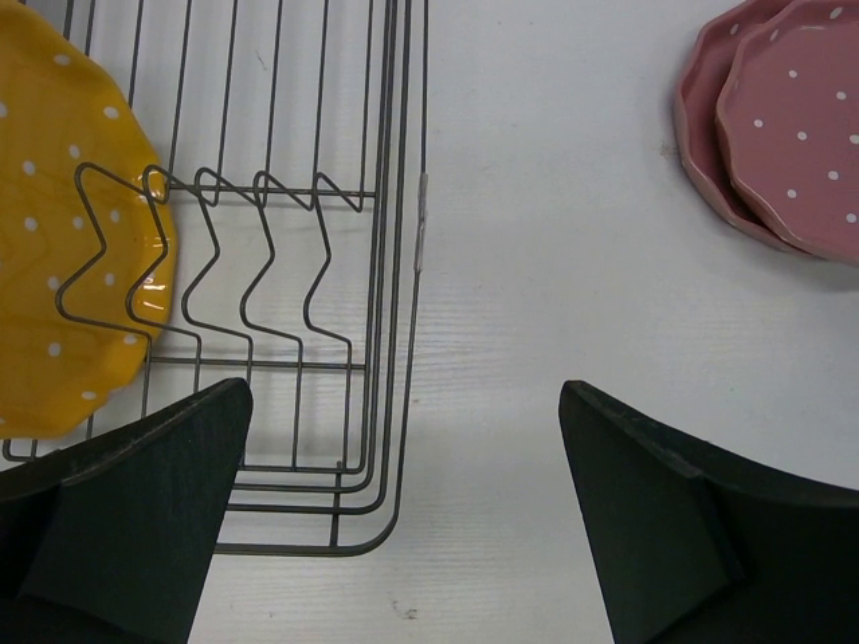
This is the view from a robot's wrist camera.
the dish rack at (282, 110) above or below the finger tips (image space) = above
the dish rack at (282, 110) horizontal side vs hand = left
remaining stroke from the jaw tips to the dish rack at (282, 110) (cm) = 25.9
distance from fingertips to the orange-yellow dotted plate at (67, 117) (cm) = 25.1
